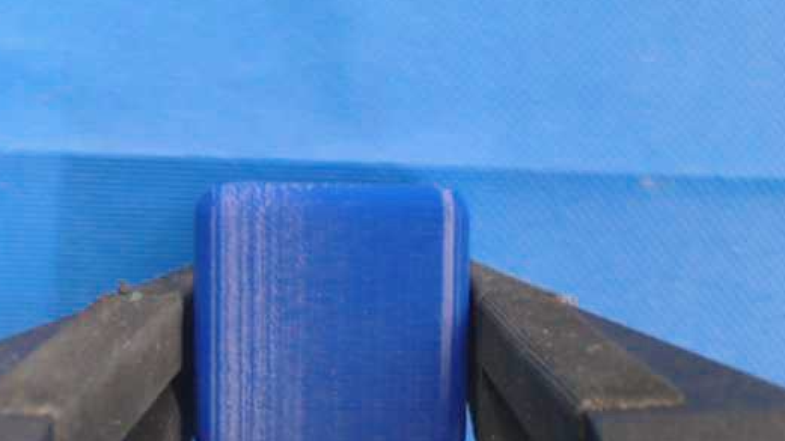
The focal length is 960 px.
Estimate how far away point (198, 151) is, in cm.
16.9
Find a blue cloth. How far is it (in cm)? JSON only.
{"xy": [338, 29], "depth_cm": 16.7}
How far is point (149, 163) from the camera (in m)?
0.17
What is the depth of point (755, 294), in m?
0.17
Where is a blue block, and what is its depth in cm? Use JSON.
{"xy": [333, 324], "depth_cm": 12.9}
